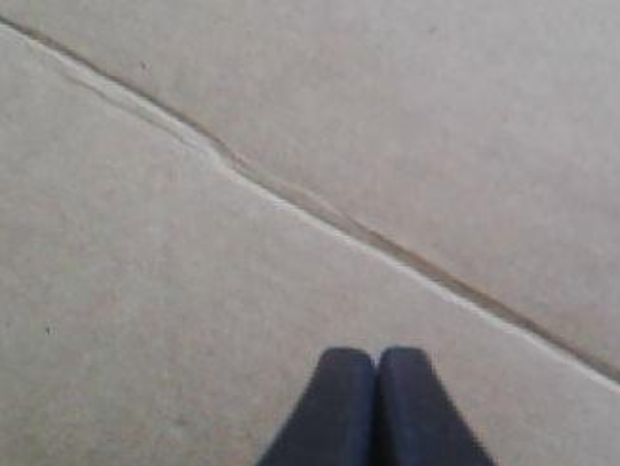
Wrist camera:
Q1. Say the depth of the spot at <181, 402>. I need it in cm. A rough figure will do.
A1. 19 cm

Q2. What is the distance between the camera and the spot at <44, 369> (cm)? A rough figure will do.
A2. 19 cm

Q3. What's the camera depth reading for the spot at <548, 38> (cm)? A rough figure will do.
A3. 18 cm

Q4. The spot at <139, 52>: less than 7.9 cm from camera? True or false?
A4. False

